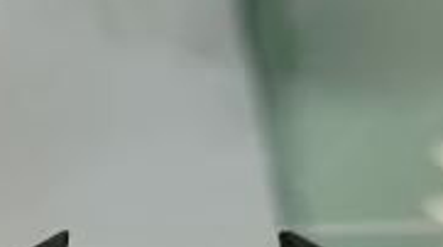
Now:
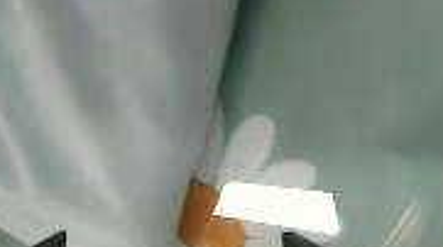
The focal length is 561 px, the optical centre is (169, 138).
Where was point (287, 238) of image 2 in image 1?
on the gripper
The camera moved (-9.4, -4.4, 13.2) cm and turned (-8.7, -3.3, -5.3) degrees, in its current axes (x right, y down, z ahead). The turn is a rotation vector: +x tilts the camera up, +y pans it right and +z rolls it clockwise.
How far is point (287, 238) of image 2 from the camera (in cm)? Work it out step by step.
Same point in image 1: it moves with the camera, so can't triangulate
Depth by eye ~ 19.1 cm
